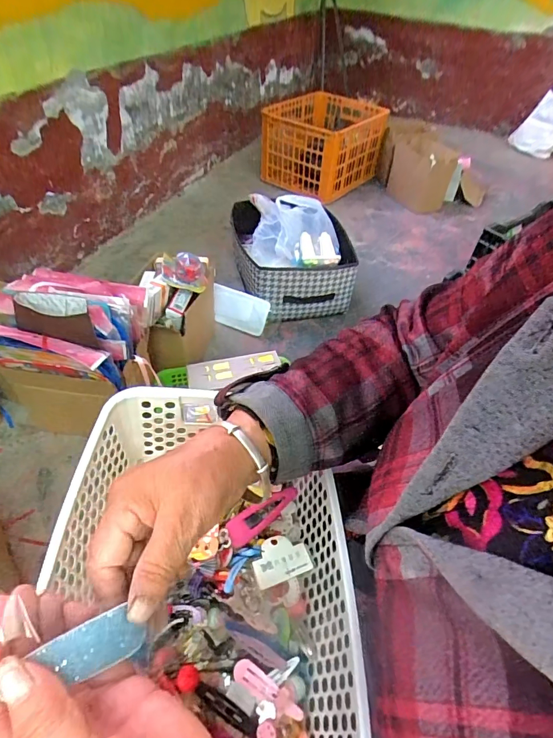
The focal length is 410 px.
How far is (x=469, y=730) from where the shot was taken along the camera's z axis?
158mm

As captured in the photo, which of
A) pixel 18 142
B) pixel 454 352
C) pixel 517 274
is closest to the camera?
pixel 517 274

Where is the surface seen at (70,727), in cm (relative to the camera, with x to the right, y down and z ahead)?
(-8.2, 14.3, 16.4)

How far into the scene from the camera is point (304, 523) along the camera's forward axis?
37.9 cm

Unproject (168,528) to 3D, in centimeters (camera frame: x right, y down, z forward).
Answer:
(-6.1, 9.0, 23.2)

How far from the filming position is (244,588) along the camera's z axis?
0.34 m

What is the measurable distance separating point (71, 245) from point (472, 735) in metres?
1.55

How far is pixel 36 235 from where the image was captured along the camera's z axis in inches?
48.38

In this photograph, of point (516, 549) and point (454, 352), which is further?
point (454, 352)

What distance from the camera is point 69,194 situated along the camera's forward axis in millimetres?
1284

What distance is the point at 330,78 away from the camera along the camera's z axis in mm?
2435

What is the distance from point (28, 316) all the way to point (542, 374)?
740 mm

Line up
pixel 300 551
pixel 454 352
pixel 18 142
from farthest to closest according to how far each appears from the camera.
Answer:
pixel 18 142 > pixel 300 551 > pixel 454 352

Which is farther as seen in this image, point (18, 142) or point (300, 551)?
point (18, 142)

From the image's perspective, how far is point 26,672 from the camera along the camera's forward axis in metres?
0.17

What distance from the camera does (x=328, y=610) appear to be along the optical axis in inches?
12.17

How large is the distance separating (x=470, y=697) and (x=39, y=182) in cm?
148.1

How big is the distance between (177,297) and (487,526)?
85.8 cm

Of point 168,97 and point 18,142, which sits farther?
point 168,97

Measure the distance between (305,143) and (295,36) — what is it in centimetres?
86.7

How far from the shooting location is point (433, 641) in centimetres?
18.8

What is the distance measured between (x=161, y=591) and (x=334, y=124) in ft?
7.03

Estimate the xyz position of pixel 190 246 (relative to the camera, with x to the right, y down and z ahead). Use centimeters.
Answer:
(-34.0, -48.7, 163.0)
